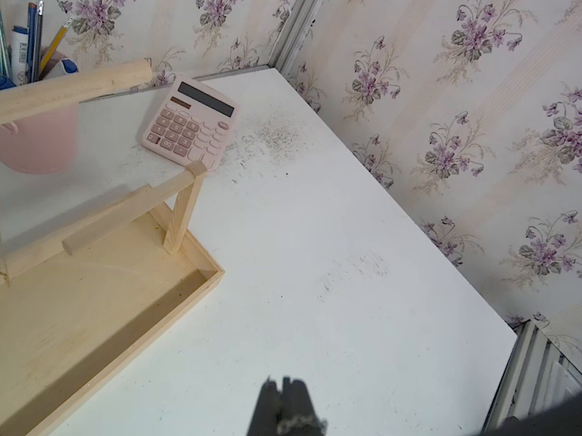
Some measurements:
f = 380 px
(1) Am I right that the pink calculator is wider than 0.07 m? Reply YES or NO.
Solution: YES.
